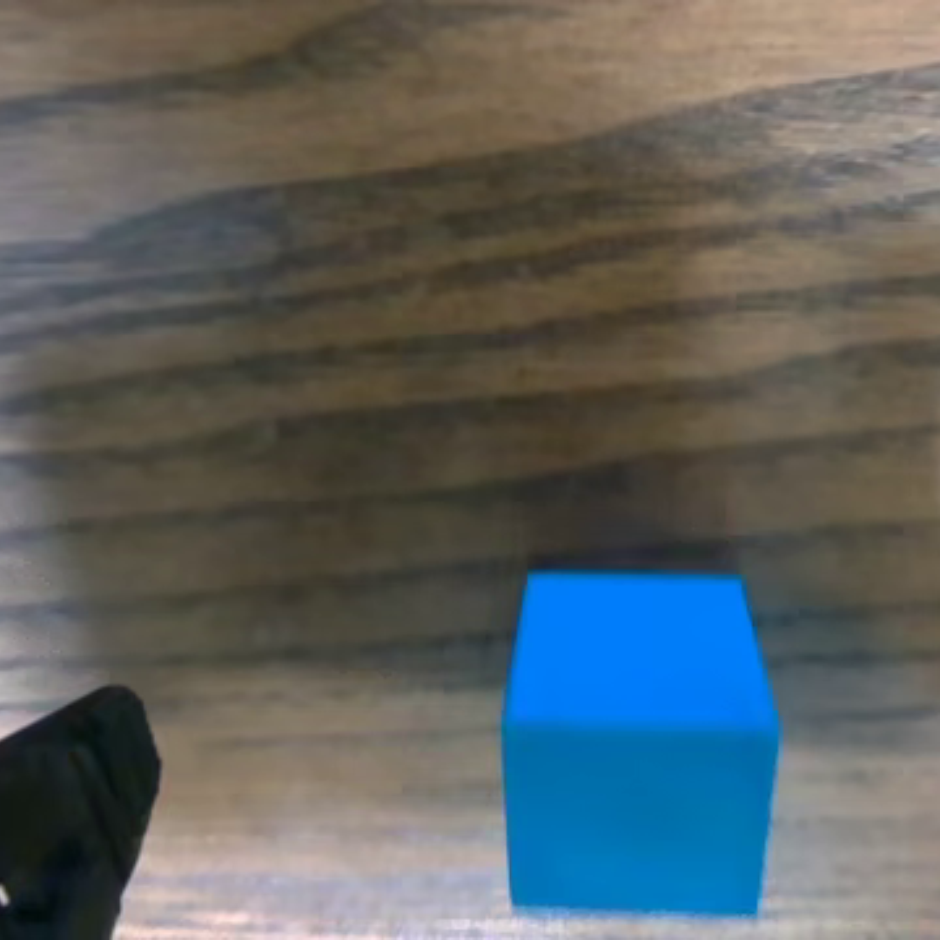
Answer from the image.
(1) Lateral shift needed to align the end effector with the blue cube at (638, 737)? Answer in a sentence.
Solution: Seen from the wrist camera, the blue cube at (638, 737) is offset from the fingertips by 0.7cm to the right.
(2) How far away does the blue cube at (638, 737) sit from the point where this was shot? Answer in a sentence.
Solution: The estimated depth of the blue cube at (638, 737) from the camera is 7.9cm.
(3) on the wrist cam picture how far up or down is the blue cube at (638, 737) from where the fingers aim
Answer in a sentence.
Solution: In the wrist view, the vertical jog that puts the tool tip in line with the blue cube at (638, 737) is 1.6cm up.
